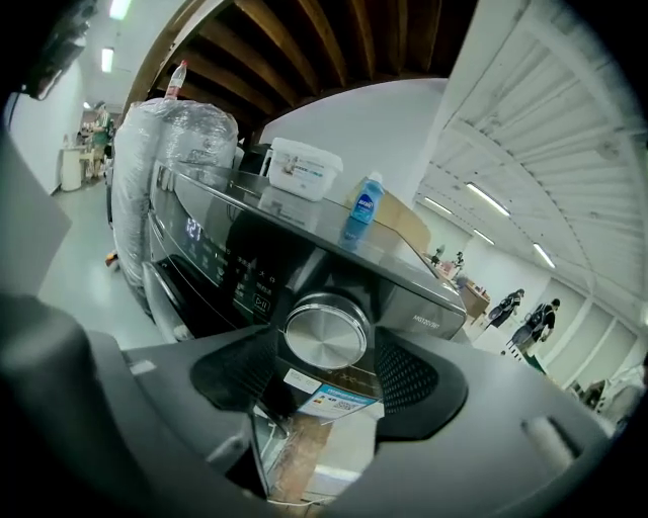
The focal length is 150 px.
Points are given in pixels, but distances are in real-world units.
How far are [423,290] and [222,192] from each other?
19.0 cm

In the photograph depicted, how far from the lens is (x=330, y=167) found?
0.28 metres

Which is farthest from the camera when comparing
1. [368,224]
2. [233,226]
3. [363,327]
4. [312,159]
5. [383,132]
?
[383,132]

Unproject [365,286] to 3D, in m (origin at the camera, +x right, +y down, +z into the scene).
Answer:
(0.028, 0.023, 0.103)

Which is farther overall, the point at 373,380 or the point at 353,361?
the point at 373,380

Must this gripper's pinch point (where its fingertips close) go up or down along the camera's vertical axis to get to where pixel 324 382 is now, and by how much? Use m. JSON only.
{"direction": "down", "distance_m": 0.085}

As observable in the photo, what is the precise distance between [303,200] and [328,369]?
0.942 feet

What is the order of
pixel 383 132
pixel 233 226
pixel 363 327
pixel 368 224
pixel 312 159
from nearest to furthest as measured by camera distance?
pixel 363 327 < pixel 233 226 < pixel 312 159 < pixel 368 224 < pixel 383 132

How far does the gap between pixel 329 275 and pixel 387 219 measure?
0.82 metres

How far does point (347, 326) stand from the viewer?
0.308 feet

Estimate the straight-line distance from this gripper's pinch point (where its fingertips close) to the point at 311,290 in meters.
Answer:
0.03

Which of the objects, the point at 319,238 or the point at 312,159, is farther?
the point at 312,159

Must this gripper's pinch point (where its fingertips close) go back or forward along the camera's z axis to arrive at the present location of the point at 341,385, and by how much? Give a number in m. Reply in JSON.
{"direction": "forward", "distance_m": 0.025}

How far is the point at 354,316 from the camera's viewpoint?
0.314ft

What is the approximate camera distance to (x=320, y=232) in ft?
0.39

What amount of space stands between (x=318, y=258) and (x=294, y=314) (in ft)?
0.14

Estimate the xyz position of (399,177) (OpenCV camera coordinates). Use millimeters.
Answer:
(726, -745, 1309)

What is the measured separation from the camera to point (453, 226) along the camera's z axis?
4770 millimetres

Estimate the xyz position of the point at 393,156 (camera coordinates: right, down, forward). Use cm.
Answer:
(65.6, -93.6, 124.2)

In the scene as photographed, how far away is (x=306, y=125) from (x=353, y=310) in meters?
1.85

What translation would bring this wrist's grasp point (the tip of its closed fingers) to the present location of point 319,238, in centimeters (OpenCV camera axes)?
(0.3, -6.5, 0.8)

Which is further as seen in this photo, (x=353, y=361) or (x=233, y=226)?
(x=233, y=226)

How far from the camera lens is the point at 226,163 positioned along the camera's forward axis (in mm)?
636

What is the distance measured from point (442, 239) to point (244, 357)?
6839mm

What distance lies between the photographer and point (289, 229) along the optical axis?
0.360 feet

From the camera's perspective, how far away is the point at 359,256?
0.11 m

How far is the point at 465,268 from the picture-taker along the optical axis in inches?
180.99
